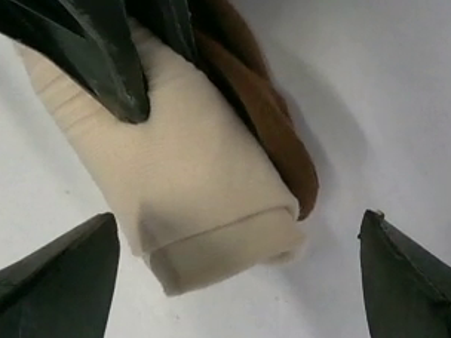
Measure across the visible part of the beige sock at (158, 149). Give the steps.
Real size ≈ 4.2 cm
Endpoints: (98, 186), (229, 107)
Size in pixels = √((229 − 98)² + (186 − 107)²) = 153 px
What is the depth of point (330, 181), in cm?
18.8
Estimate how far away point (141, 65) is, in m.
0.138
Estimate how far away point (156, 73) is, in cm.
14.3
